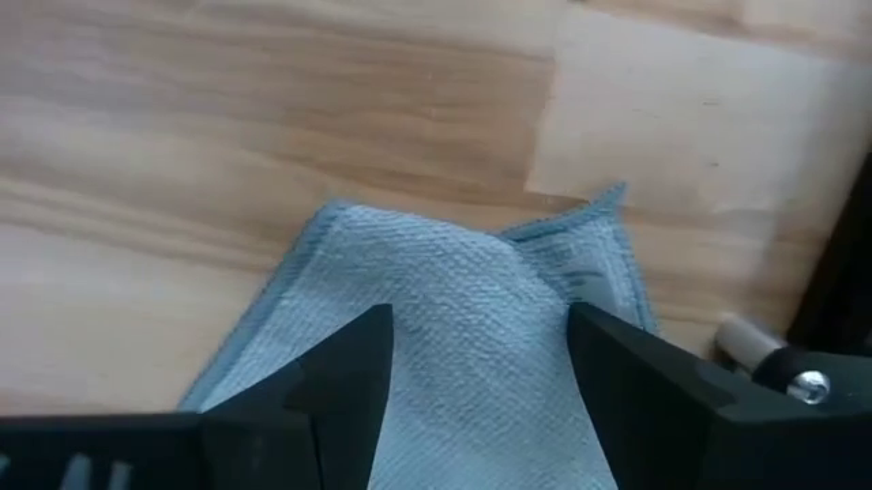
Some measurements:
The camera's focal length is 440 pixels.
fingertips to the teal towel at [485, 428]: 1.6 inches
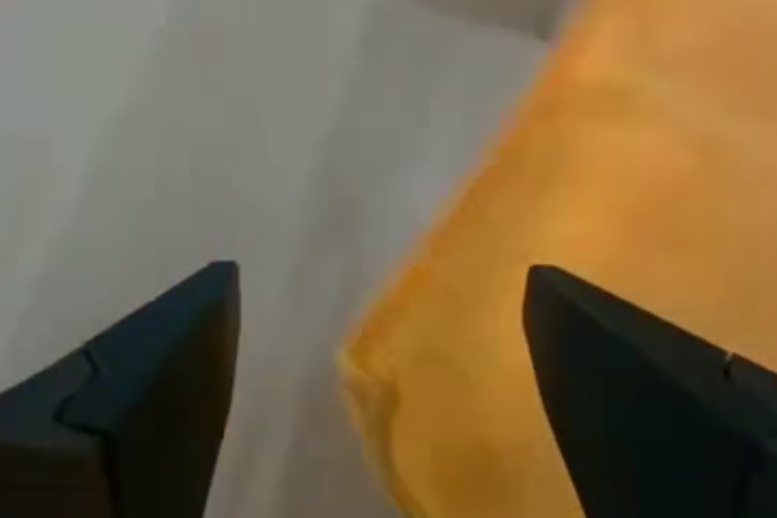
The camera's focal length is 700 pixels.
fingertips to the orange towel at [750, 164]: 3.8 inches
